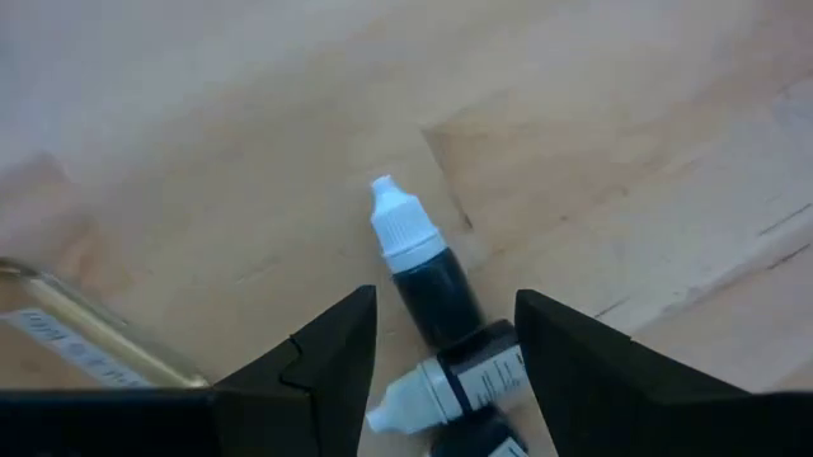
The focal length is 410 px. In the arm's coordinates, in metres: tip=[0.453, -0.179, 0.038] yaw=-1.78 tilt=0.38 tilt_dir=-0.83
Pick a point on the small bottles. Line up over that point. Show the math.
Small bottles: at (426, 260)
Where the gripper would land: (446, 302)
Error right in the image ≈ -0.006 m
Error up in the image ≈ 0.011 m
Image right, in the arm's axes = (cos(yaw), sin(yaw)) = (cos(-1.78), sin(-1.78)) = (-0.208, -0.978)
Image up, in the arm's axes = (-sin(yaw), cos(yaw)) = (0.978, -0.208)
Move = error right × image right + error up × image up = -0.006 × (-0.208, -0.978) + 0.011 × (0.978, -0.208) = (0.012, 0.004) m
New position = tip + move = (0.453, -0.179) + (0.012, 0.004) = (0.465, -0.175) m
Length of the move = √(0.012² + 0.004²) = 0.013 m
Lined up before moving (within 0.02 m)? 0.013 < 0.02, so yes
